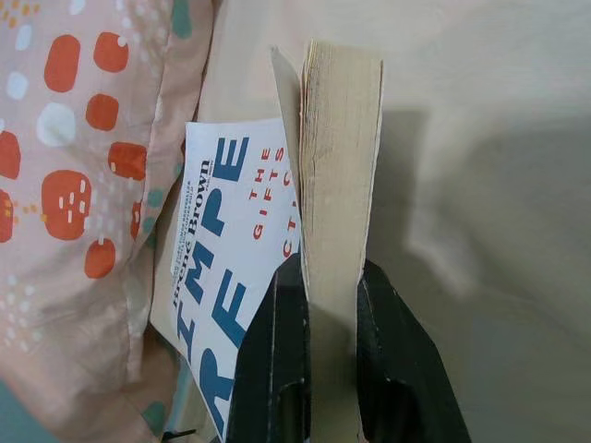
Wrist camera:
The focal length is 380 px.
depth reading for the page block at (338, 165): 8.3cm
pixel (240, 20) vs pixel (523, 326) nearer: Pixel (523, 326)
pixel (144, 90) vs pixel (248, 328) nearer: Pixel (248, 328)
estimated depth of pixel (90, 93): 24.7cm
pixel (30, 144) depth: 24.9cm
real distance pixel (144, 90) to the page block at (338, 165): 22.4cm
point-to-point distance pixel (90, 93)–pixel (248, 328): 23.8cm
